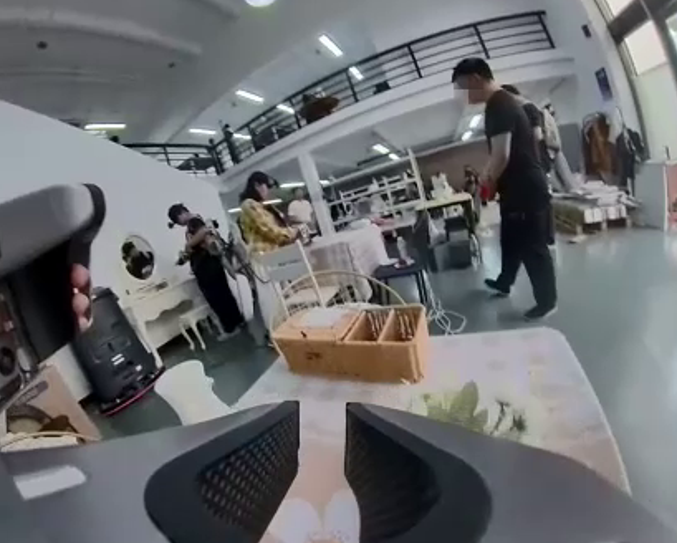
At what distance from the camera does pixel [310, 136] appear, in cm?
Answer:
about 458.5 cm
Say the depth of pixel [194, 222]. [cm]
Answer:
about 238.0 cm
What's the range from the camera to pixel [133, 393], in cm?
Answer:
about 169.4 cm
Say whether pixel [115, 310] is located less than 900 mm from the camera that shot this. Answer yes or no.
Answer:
no
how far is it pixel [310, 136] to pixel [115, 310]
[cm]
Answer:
about 438.3 cm
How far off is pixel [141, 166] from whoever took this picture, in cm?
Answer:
about 272.6 cm
